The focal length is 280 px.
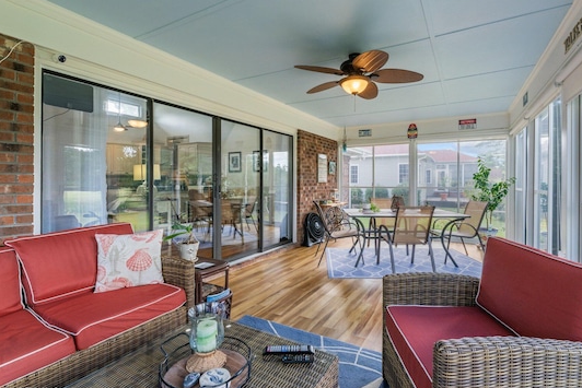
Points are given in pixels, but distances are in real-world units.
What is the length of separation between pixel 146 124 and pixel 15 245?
1511 mm

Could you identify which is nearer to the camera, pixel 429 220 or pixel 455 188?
pixel 429 220

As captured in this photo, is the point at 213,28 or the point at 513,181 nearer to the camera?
the point at 213,28

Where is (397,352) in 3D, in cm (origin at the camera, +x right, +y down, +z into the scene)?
(53, 78, 139)

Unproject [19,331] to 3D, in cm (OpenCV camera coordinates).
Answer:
(-135, 68, 156)

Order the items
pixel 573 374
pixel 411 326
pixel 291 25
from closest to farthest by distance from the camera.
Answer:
pixel 573 374, pixel 411 326, pixel 291 25

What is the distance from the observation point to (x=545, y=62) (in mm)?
2618

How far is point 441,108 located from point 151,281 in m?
4.88

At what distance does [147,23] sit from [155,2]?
350 mm

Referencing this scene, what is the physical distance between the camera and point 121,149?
111 inches

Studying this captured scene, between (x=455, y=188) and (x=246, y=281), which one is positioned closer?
(x=246, y=281)

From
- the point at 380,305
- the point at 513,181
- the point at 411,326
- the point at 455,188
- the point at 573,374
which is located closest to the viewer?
the point at 573,374

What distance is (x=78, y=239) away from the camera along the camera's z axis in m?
2.12

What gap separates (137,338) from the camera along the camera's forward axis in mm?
1808

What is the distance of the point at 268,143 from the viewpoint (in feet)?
15.3

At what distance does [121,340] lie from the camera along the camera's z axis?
1735 millimetres

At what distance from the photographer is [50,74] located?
7.68ft

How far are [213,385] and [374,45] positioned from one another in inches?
108

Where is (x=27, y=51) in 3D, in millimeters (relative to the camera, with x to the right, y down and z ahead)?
(-1848, -1012, 2108)

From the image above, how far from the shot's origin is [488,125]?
4994mm

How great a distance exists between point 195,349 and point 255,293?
1.98 metres

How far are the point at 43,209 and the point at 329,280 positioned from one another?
2801 millimetres

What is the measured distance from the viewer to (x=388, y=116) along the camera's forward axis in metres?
5.29
